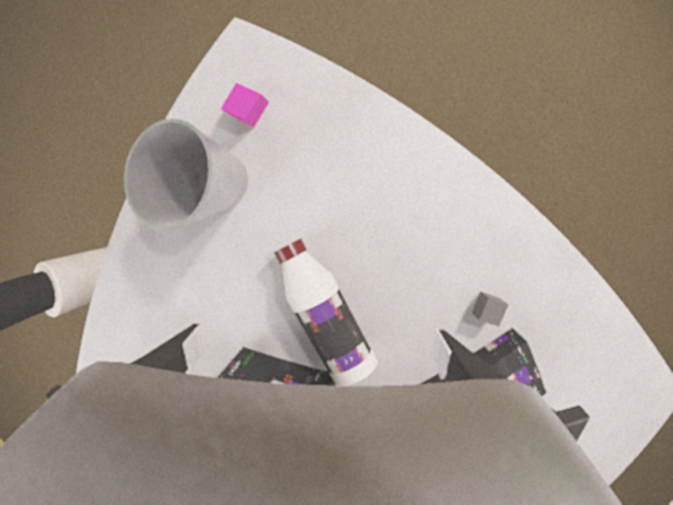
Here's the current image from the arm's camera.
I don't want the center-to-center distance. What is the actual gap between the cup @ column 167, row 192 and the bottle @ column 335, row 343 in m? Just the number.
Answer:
0.062
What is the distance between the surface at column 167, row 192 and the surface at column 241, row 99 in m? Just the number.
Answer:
0.114
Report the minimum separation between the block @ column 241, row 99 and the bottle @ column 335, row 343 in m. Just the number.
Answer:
0.125
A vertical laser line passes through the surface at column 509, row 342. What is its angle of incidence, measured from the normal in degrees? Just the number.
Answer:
90
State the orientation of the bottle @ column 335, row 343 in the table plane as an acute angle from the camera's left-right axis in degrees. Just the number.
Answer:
63
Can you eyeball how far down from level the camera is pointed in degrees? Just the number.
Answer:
80
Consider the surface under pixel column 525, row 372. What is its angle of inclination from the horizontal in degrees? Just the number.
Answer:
0
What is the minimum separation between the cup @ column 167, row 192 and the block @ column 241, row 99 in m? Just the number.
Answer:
0.032
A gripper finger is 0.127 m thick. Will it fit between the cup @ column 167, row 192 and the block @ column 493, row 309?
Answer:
Yep
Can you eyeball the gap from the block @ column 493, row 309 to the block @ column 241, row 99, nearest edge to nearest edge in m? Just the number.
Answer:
0.293
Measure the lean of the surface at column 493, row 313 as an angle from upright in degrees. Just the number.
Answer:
90
